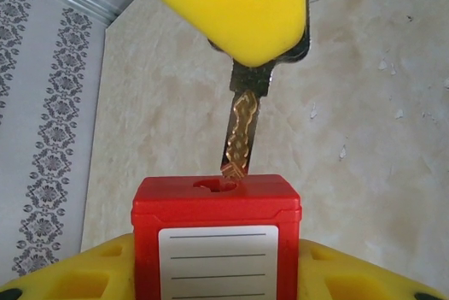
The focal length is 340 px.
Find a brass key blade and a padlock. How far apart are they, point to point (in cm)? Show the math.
Brass key blade: pixel (241, 132), depth ≈ 8.2 cm
Padlock: pixel (215, 251), depth ≈ 7.4 cm
Difference in the image plane ≈ 2.7 cm
Depth difference = 8.2 − 7.4 = 0.8 cm
Total distance = √(difference in the image plane² + depth difference²) = √(2.7² + 0.8²) = 2.8 cm
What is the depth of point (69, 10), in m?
0.774
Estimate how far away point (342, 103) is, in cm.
30.4
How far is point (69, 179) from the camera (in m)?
0.641
